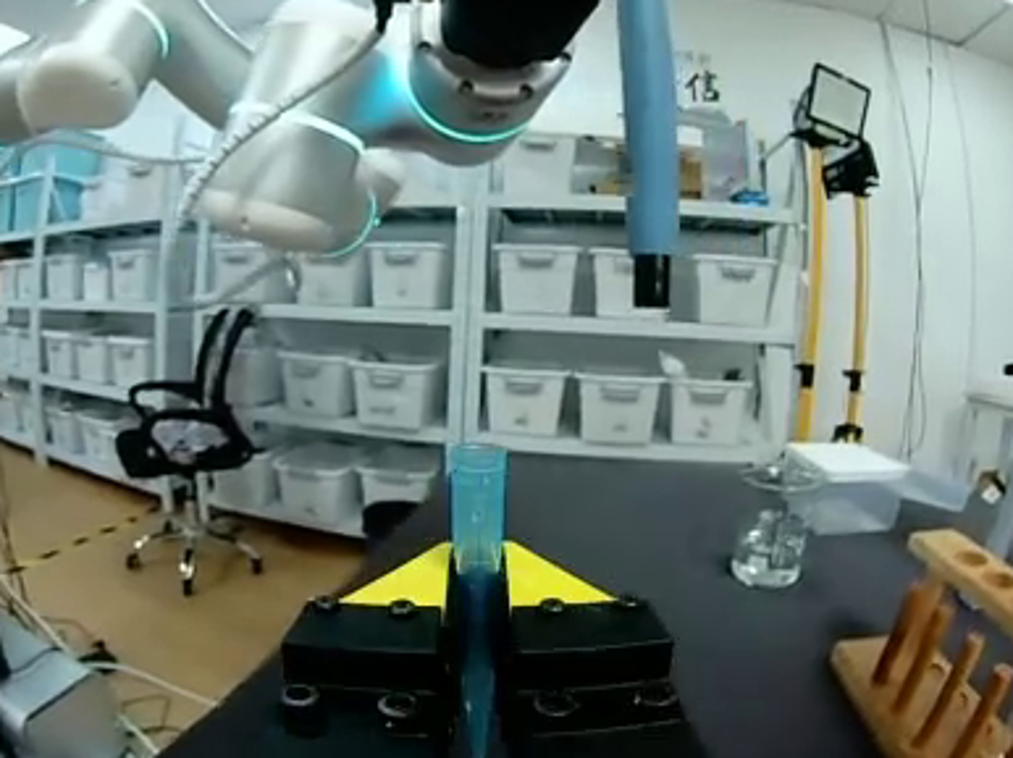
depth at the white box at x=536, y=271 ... 6 ft
